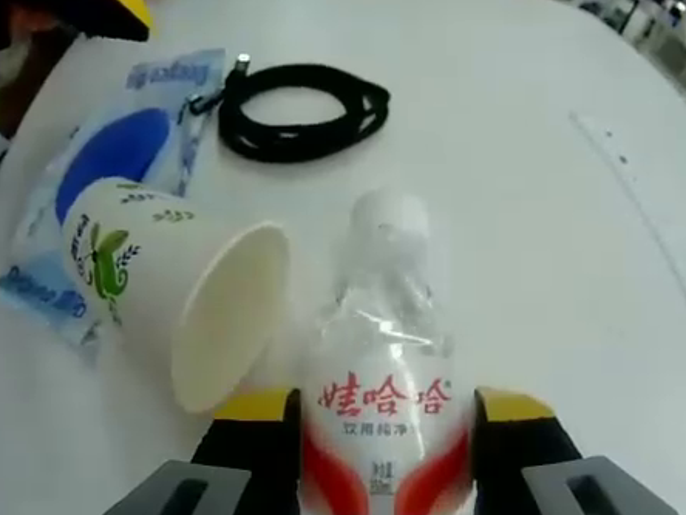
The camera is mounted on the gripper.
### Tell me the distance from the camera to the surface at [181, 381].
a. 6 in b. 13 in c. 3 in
c. 3 in

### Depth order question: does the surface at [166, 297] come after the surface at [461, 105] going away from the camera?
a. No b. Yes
a. No

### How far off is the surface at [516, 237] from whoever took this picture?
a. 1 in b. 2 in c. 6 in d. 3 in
c. 6 in

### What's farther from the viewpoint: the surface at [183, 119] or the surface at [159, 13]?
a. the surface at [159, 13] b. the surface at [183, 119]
a. the surface at [159, 13]

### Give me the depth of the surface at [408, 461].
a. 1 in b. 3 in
b. 3 in

